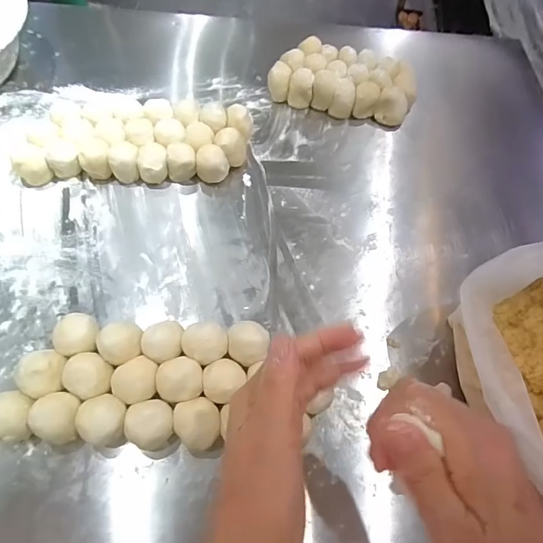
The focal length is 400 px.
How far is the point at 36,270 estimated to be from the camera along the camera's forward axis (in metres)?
0.46

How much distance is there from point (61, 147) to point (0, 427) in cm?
32.9

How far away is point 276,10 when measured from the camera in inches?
89.13

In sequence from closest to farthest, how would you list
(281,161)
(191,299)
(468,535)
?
1. (468,535)
2. (191,299)
3. (281,161)

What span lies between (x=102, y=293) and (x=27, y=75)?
0.41 metres

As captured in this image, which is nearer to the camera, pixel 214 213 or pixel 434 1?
pixel 214 213

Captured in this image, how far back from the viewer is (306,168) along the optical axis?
563 mm

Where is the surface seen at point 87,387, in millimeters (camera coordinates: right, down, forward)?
(-170, 107, 367)

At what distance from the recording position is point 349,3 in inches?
87.76

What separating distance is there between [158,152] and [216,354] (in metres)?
0.27

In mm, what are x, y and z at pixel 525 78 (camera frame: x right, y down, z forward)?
(425, -322, 665)

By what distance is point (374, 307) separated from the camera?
46.7cm

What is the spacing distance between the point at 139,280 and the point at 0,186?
0.24 meters

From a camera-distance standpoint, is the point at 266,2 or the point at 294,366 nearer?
the point at 294,366

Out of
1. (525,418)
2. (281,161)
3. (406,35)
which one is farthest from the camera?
(406,35)

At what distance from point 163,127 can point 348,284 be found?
12.37 inches

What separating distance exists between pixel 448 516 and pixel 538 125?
654 millimetres

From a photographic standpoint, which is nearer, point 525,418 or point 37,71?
point 525,418

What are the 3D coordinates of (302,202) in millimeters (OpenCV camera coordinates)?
(42, -93, 532)

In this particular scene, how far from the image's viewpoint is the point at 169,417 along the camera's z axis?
1.202ft

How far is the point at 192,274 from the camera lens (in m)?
0.47

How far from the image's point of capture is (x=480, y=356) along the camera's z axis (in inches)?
13.79

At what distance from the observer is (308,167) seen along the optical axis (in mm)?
564
